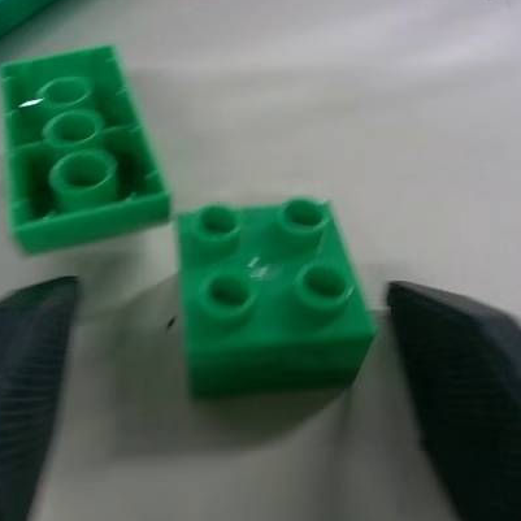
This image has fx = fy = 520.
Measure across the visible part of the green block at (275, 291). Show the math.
Real size ≈ 3.6 cm
Opposite edges: (268, 207), (284, 388)
Apparent size = sqrt((284 - 268)^2 + (388 - 207)^2) = 182 px
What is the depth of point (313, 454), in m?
0.091
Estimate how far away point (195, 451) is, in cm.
9.3
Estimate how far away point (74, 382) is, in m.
0.102
